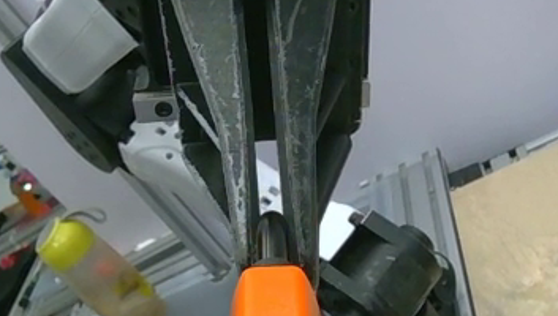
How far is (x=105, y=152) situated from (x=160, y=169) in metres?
0.05

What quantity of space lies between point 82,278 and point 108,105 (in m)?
0.33

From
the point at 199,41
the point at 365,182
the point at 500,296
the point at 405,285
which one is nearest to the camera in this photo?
the point at 199,41

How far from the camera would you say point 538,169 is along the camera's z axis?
2.221 ft

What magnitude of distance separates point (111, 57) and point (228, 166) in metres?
0.32

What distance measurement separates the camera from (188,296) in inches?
33.72

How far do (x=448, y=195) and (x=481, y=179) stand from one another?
3.7 cm

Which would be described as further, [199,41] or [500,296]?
[500,296]

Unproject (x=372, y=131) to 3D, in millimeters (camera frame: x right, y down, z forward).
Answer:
(105, -28, 782)

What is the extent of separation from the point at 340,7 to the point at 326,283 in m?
0.30

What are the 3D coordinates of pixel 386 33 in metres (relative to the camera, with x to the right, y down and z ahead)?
(0.110, -0.124, 0.720)

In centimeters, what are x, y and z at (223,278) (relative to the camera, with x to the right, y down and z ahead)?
(-6.9, 15.0, 84.2)

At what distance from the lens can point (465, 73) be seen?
735 mm

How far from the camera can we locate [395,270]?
476 mm

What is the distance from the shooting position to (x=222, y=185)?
0.695ft

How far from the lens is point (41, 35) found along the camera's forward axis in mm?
488

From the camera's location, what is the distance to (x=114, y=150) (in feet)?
1.82

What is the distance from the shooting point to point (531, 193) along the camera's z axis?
0.66 m

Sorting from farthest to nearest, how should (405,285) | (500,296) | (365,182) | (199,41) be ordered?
1. (365,182)
2. (500,296)
3. (405,285)
4. (199,41)

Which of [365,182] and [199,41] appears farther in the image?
[365,182]

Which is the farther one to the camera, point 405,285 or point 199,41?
point 405,285

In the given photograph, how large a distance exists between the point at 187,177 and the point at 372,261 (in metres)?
0.16

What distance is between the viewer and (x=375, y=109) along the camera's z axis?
767 millimetres
